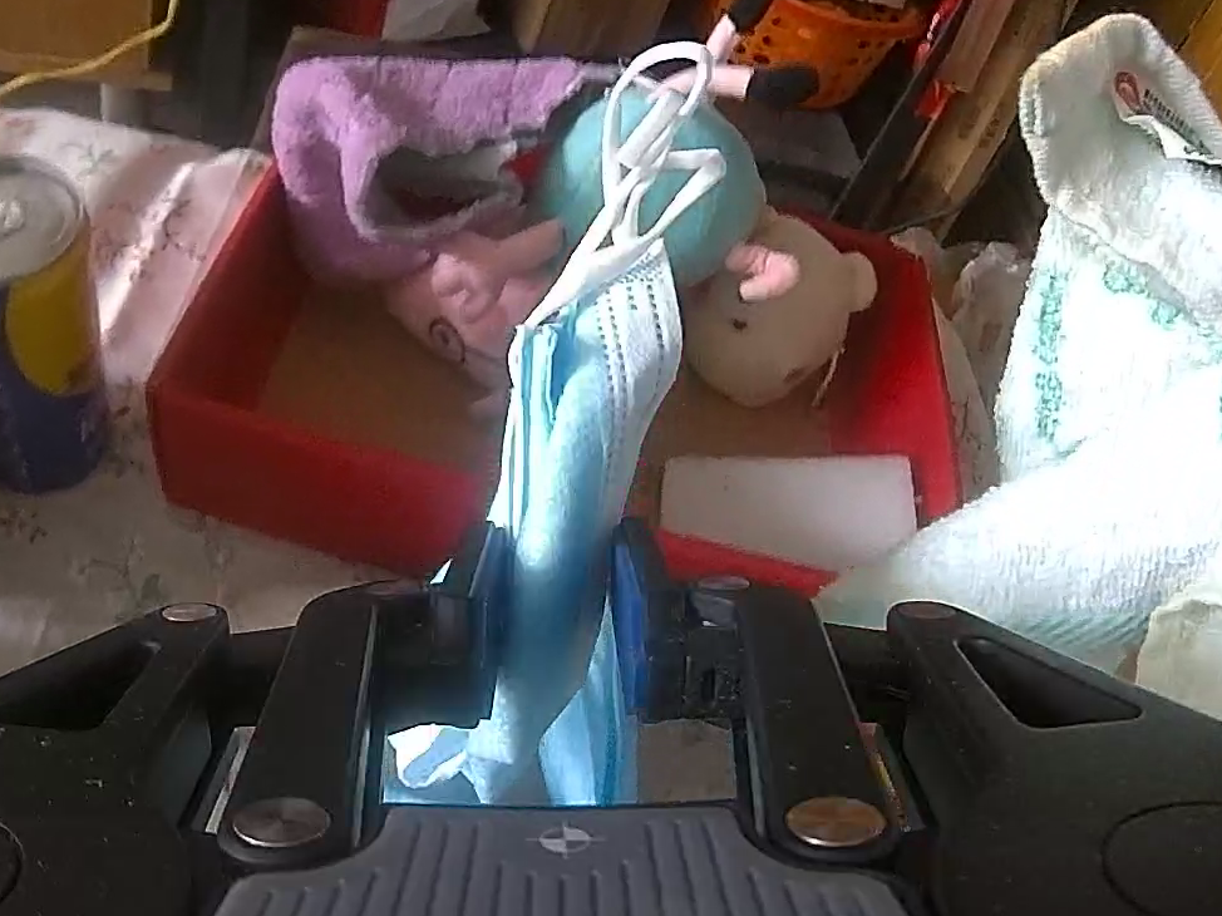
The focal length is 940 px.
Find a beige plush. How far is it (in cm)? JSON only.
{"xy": [787, 323], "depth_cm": 38.4}
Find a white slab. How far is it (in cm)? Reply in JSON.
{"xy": [787, 507], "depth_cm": 33.6}
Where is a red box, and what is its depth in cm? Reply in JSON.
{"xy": [304, 462], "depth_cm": 27.5}
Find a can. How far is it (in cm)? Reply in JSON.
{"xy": [15, 323], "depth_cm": 22.9}
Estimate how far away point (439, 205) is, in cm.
29.8
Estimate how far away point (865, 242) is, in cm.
40.9
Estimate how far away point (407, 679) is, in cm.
9.4
